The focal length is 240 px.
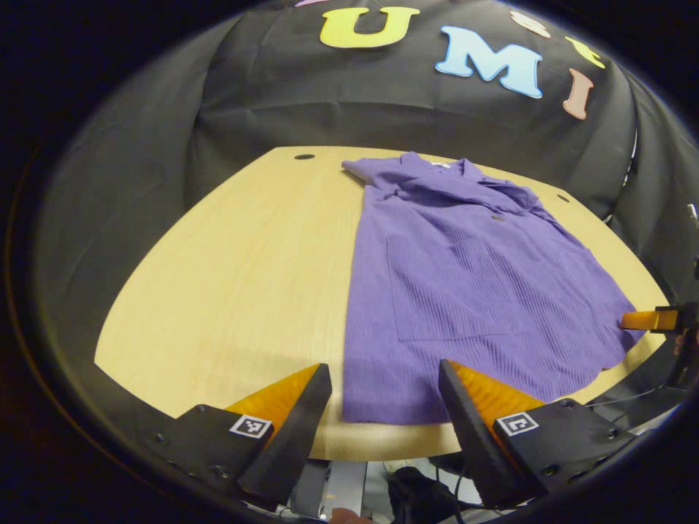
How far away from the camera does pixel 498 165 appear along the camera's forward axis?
0.645 metres

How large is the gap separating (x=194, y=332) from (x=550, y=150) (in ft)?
3.574

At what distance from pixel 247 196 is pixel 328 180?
0.167m

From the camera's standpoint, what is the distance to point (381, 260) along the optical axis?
0.831 feet

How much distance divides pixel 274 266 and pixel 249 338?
99 millimetres

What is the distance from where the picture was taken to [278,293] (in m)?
0.220

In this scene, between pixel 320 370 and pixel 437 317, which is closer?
pixel 320 370

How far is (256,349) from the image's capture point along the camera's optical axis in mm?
172

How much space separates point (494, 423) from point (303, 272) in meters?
0.222

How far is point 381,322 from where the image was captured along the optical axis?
0.193 metres

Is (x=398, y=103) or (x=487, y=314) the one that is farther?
(x=398, y=103)

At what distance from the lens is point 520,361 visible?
144 mm

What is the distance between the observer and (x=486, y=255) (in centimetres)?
24.5

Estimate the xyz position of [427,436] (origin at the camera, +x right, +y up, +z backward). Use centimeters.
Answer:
(4.8, -13.9, -11.2)

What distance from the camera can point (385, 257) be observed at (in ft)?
0.850

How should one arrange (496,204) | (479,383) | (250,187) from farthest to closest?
(250,187) → (496,204) → (479,383)

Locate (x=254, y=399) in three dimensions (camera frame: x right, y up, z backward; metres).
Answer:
(-0.052, -0.078, -0.093)
